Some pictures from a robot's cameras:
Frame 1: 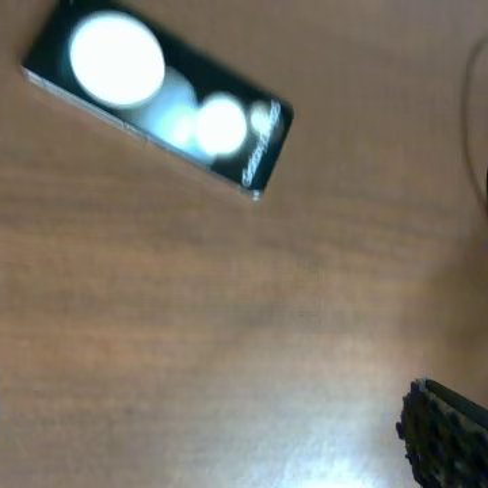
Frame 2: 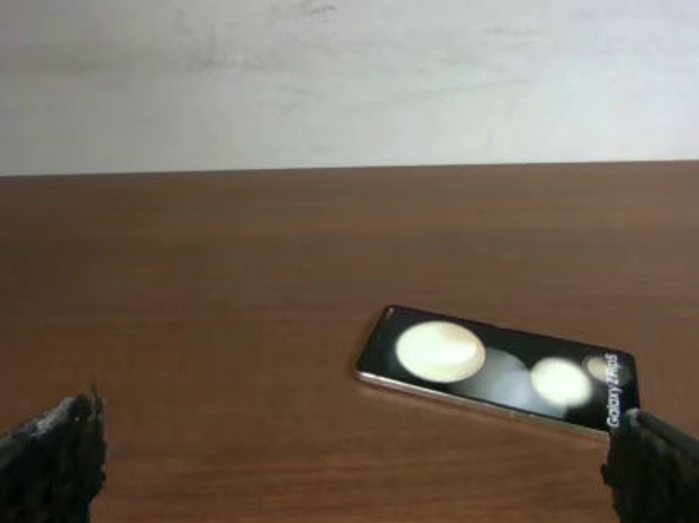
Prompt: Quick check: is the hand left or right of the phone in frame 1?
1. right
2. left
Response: 1.

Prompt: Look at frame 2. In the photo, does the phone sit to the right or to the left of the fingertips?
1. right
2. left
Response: 1.

